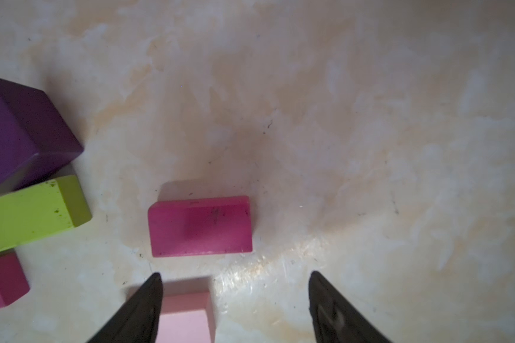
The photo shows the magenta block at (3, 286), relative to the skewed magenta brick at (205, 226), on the left.
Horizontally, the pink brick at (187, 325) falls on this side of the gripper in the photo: left
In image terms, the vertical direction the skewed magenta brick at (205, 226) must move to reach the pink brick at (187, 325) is down.
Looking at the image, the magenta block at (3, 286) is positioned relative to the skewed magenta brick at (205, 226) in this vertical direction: down.
